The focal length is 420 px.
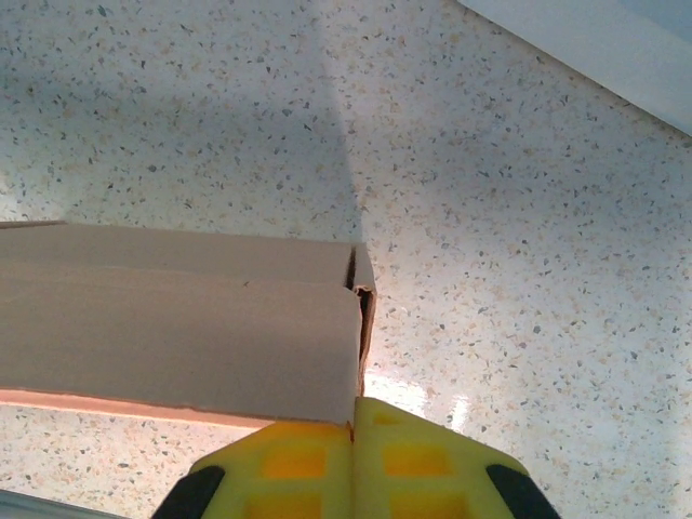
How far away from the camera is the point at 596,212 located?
7.87 inches

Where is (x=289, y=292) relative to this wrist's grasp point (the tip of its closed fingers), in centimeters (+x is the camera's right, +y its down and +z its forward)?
(-1.6, -2.7, 1.4)

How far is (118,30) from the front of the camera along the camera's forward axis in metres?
0.196

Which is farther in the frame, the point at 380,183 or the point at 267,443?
the point at 380,183

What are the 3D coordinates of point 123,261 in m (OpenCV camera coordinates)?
(-0.067, -0.001, 0.125)

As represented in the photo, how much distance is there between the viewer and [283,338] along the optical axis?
9.0cm

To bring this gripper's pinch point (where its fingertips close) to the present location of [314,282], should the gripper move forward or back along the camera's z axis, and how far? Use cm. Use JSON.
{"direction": "forward", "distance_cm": 2.3}

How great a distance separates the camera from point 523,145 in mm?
197

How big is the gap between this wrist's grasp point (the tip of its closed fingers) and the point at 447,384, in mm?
133

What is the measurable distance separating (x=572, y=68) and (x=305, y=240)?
146 millimetres

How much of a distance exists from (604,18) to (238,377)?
0.218 metres

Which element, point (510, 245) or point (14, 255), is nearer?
point (14, 255)

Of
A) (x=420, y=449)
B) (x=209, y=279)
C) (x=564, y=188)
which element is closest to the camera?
(x=420, y=449)

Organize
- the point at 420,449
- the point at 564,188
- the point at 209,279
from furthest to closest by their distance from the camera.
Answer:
the point at 564,188 > the point at 209,279 > the point at 420,449

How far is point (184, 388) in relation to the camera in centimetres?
7.5

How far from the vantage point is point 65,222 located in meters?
0.208

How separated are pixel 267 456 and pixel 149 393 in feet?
0.078

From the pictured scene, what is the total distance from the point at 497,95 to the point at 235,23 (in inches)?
4.96

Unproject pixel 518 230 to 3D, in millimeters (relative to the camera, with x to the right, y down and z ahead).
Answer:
(82, -16, 202)

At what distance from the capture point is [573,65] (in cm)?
19.1

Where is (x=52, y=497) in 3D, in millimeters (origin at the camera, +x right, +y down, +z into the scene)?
(-162, 128, 230)

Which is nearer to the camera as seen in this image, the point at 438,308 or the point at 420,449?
the point at 420,449

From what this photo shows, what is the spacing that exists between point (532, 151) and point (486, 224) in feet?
0.130

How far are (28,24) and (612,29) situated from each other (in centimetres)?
27.0

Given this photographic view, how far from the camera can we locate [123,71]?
0.199m

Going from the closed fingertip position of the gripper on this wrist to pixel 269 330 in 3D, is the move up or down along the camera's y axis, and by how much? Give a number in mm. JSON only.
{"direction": "up", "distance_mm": 20}

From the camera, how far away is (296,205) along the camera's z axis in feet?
0.671
